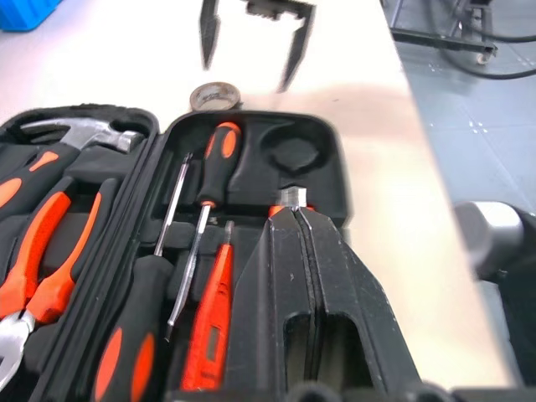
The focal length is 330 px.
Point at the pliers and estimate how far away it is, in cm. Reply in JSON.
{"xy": [30, 303], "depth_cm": 18.0}
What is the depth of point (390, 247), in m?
0.23
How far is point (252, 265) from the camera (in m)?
0.07
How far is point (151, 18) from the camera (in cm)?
46.3
